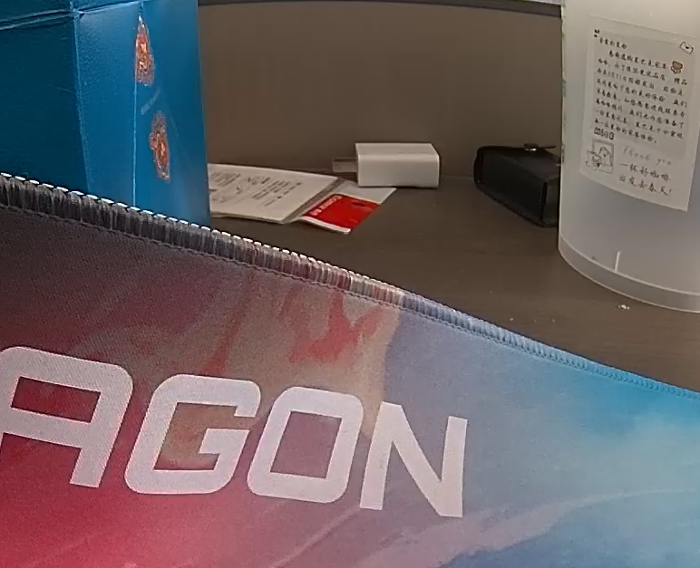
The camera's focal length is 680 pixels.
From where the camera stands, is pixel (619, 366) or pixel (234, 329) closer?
Should be pixel (234, 329).
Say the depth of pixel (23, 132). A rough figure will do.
About 10 cm.
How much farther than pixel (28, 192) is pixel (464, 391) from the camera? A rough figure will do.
9 cm behind.
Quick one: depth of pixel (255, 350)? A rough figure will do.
About 14 cm.
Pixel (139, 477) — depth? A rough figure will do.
It's about 13 cm away.
